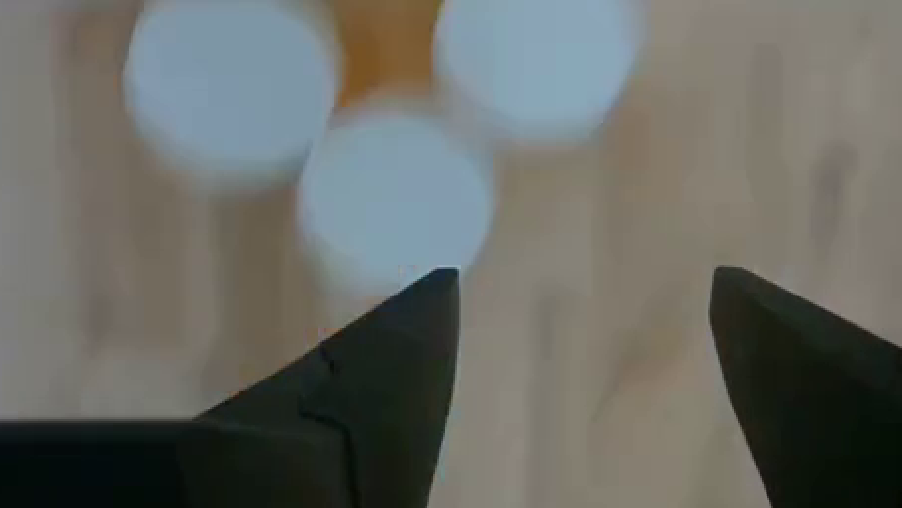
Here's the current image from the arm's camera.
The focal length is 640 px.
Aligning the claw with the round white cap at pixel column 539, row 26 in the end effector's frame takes 0.8 cm to the left and 3.8 cm up.
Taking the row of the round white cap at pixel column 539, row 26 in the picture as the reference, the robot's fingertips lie below it.
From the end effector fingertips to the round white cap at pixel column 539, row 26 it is 6.3 cm.
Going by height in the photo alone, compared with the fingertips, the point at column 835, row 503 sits lower.
